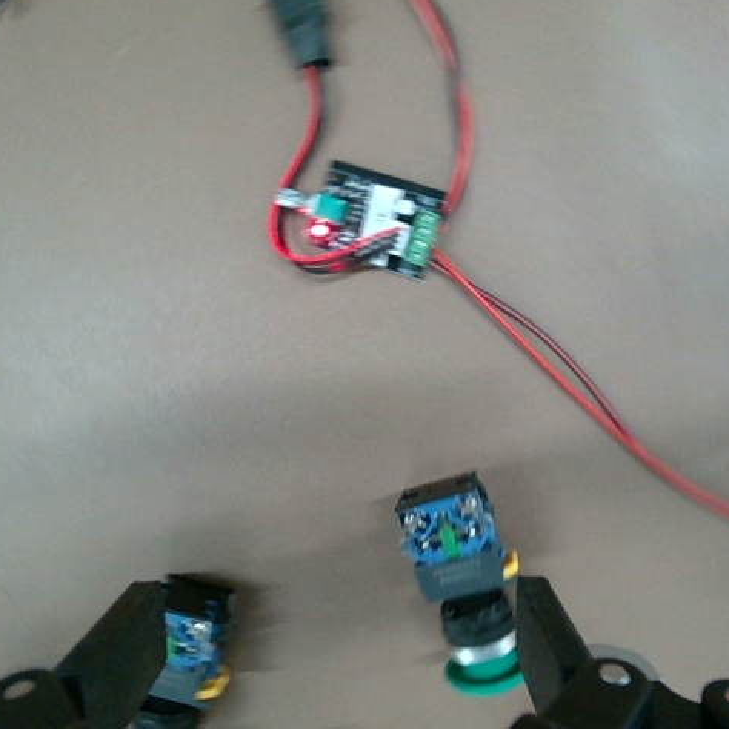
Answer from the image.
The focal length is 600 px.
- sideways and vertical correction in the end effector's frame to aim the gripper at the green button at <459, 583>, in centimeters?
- Right: 3.9 centimeters, down: 2.5 centimeters.
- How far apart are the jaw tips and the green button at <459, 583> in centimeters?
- Approx. 7.4 centimeters.
